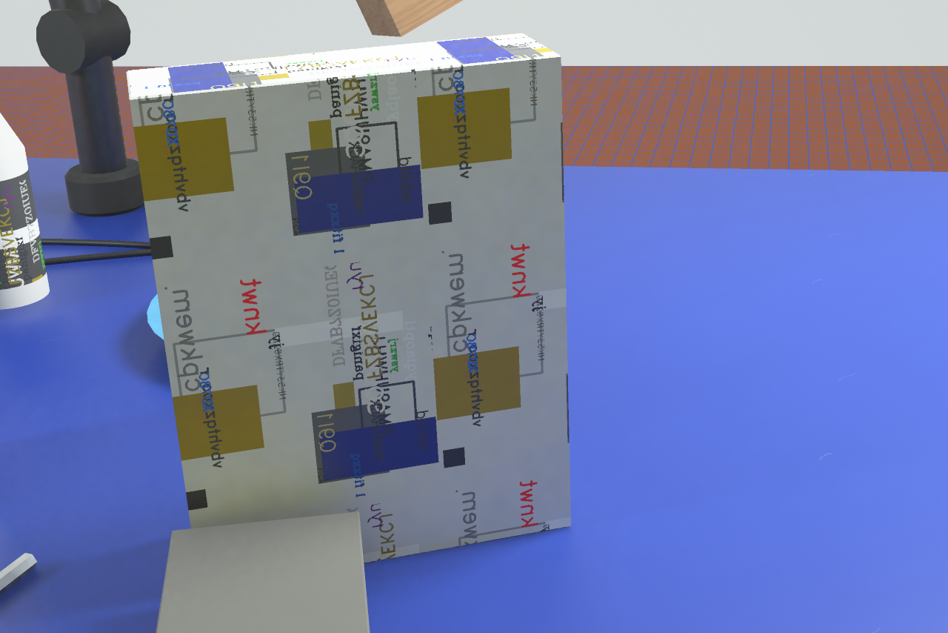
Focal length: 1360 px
The camera is separated from the box located at (365, 287) by 0.591 m.
From the lens, the spot at (878, 223) is about 1.058 m away.
The spot at (119, 482) sits 0.726 m from the camera.
From the lens, the spot at (644, 90) is about 4.707 m away.
The image puts the spot at (626, 577) at a depth of 0.621 m.
From the lens, the spot at (457, 585) is about 0.621 m away.
